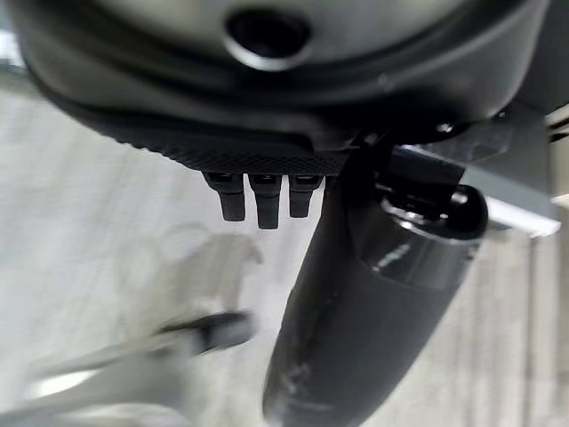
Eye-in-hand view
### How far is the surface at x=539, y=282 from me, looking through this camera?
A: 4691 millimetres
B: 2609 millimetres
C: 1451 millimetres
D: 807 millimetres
D

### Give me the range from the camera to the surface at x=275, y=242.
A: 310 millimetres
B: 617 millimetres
B

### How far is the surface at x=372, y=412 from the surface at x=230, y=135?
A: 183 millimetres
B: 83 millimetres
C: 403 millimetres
B

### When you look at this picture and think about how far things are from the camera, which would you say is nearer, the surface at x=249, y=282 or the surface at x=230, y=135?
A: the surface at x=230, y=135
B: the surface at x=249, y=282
A

